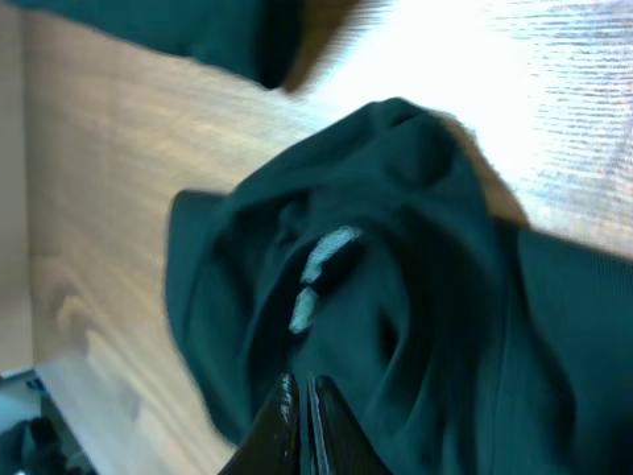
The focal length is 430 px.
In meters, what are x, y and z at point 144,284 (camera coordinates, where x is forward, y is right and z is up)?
(0.367, -0.148, -0.040)

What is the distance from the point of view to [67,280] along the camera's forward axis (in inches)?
19.64

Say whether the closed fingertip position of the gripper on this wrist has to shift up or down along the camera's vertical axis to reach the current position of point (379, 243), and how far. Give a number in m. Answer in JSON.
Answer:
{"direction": "up", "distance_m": 0.033}

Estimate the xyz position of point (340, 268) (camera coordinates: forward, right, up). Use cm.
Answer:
(17.6, 1.0, -1.3)

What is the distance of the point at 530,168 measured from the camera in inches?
6.07

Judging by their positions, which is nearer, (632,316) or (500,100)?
(632,316)

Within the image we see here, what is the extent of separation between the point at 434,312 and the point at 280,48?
0.14 metres

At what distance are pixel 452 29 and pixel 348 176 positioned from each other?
0.07m

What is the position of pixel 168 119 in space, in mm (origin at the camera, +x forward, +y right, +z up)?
(311, -109, 87)

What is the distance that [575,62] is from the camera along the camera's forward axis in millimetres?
141

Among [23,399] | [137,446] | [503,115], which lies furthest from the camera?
[23,399]

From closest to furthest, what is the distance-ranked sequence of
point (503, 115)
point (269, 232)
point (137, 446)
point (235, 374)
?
point (503, 115), point (269, 232), point (235, 374), point (137, 446)

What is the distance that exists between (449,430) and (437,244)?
65 mm

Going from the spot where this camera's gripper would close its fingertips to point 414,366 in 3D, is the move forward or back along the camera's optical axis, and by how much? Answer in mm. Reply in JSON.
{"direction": "forward", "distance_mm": 47}

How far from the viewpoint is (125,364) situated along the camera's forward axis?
0.42m

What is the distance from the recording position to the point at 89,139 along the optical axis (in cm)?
41.0

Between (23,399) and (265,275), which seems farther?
(23,399)

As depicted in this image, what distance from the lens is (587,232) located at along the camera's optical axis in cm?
14.5

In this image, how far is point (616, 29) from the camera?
0.13m

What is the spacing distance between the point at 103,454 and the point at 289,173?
468 millimetres

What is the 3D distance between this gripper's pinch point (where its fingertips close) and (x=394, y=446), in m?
0.08

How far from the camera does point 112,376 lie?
1.454 ft

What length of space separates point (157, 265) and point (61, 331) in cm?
29.3

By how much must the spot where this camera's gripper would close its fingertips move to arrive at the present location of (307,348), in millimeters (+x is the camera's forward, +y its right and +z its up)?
(95, -3, -15)

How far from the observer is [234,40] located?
0.19 m

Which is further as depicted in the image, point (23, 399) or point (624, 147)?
point (23, 399)

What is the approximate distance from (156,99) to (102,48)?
10.4 cm
